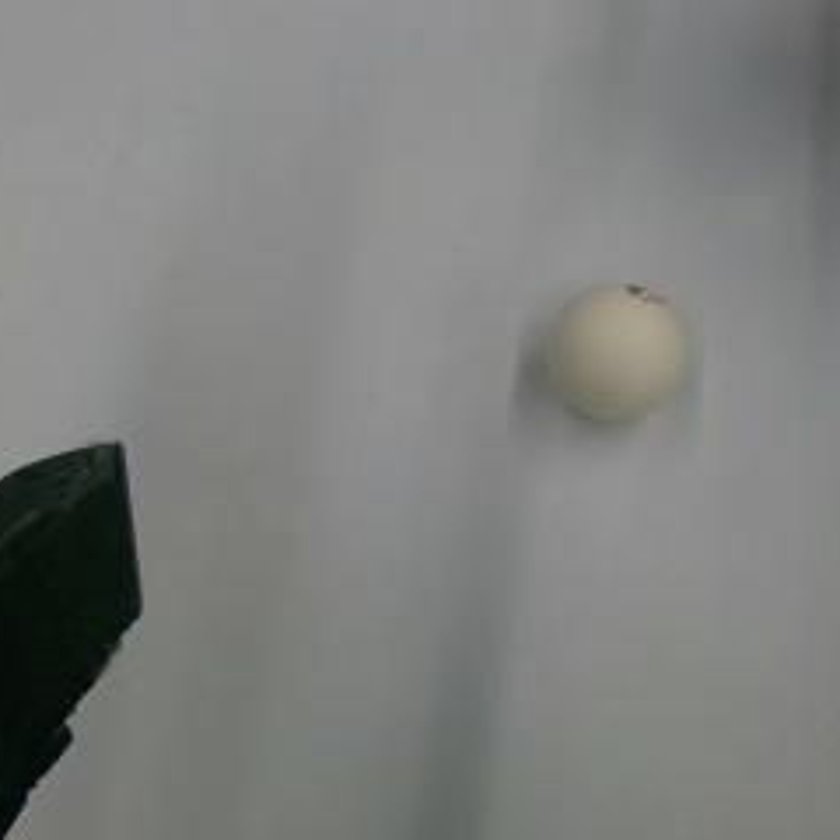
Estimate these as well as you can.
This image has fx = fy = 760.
The span of the white ball from edge to edge is 0.04 metres.
From the lens, the white ball is about 0.21 metres away.
